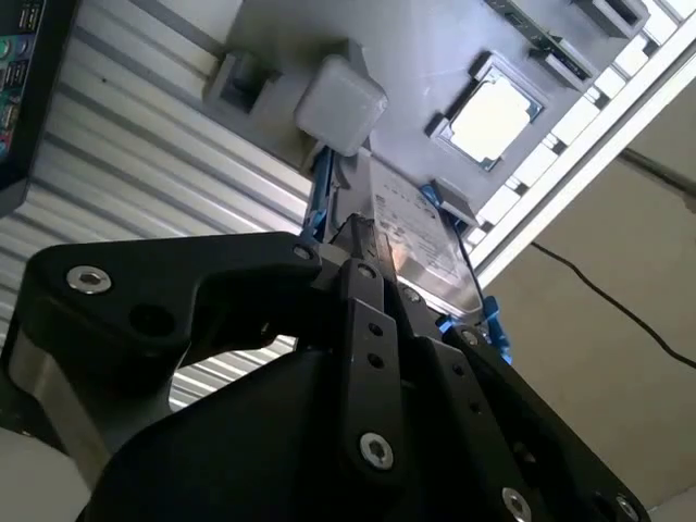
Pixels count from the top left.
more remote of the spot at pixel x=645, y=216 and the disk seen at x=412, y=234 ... spot at pixel x=645, y=216
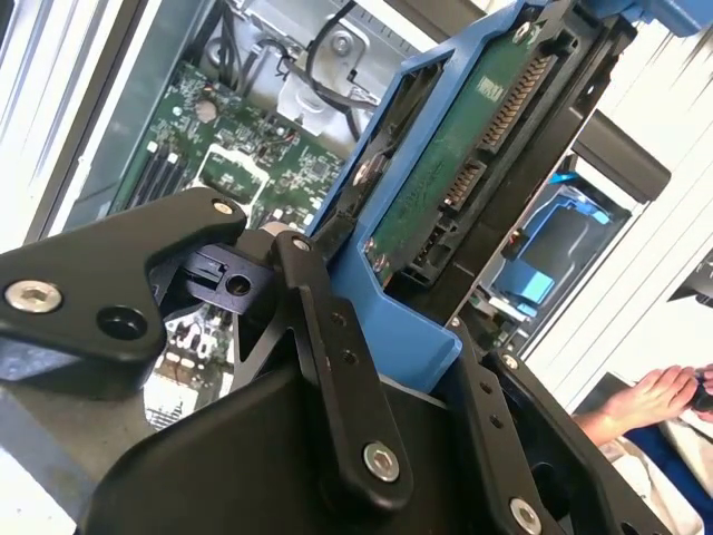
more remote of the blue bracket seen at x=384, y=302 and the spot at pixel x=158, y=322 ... blue bracket seen at x=384, y=302
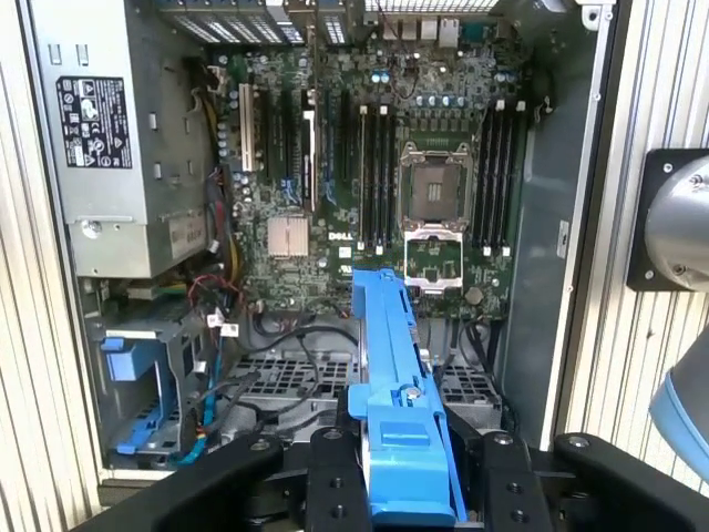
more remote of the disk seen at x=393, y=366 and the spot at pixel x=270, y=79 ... spot at pixel x=270, y=79
